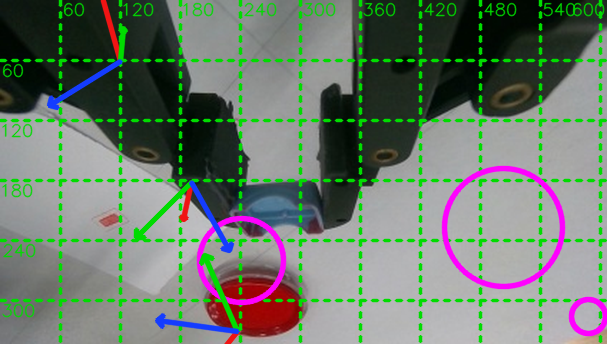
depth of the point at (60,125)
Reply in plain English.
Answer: Somewhere near 16.7 centimetres.
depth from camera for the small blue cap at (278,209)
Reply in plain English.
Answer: About 8.6 centimetres.
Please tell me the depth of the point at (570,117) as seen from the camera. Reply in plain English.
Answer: Somewhere near 16.5 centimetres.
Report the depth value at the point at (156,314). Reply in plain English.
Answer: About 27.0 centimetres from the camera.
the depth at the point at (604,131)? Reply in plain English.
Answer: Somewhere near 16.9 centimetres.
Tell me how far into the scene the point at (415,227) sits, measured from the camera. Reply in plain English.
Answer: It's roughly 21.1 centimetres from the lens.
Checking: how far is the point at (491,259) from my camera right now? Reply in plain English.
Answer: Roughly 23.0 centimetres.
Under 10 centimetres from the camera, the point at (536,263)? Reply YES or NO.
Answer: NO.
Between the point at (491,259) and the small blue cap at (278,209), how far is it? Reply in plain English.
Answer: My estimate is 21.4 centimetres.
